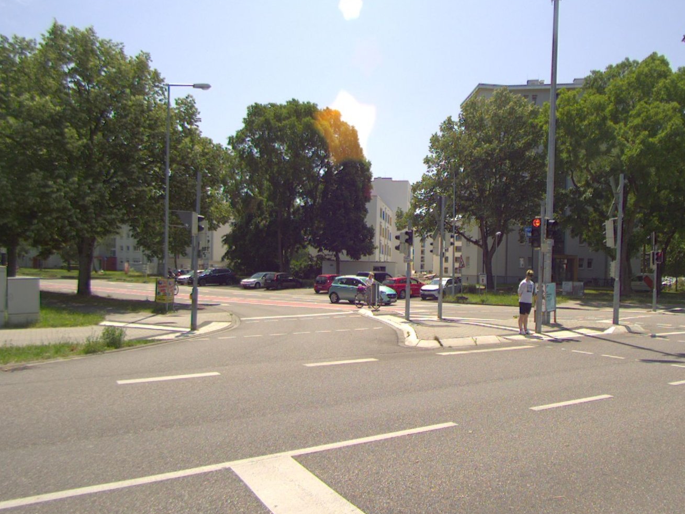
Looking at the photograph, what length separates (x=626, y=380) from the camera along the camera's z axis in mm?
7226

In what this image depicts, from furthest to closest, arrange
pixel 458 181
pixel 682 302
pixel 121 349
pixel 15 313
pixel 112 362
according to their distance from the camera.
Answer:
pixel 458 181 → pixel 682 302 → pixel 15 313 → pixel 121 349 → pixel 112 362

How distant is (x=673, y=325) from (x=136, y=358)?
15096 millimetres

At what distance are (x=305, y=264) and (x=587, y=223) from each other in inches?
1450

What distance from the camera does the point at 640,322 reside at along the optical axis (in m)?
16.3

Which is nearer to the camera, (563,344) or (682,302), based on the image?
(563,344)

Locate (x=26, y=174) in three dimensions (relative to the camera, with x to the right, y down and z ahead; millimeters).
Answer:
(-12244, -3058, 20912)

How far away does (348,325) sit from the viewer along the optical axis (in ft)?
49.7

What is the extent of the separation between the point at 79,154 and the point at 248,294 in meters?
11.8

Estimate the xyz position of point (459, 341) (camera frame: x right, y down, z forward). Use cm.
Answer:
(268, 185, 1163)

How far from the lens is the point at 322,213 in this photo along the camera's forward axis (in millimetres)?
61512

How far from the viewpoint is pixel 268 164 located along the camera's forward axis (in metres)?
62.9

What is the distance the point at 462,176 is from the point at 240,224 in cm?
3376

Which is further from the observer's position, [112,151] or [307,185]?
[307,185]

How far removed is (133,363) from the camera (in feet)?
28.4

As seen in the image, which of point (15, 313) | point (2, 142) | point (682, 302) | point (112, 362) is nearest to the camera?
point (112, 362)

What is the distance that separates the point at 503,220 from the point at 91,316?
42.7m

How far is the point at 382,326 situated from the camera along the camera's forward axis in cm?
1492

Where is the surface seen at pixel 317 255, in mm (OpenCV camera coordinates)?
(-3310, -247, 71586)

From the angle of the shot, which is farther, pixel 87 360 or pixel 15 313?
pixel 15 313

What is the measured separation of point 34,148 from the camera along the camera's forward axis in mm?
24389

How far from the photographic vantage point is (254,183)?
69.3 metres

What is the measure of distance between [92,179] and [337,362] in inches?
656
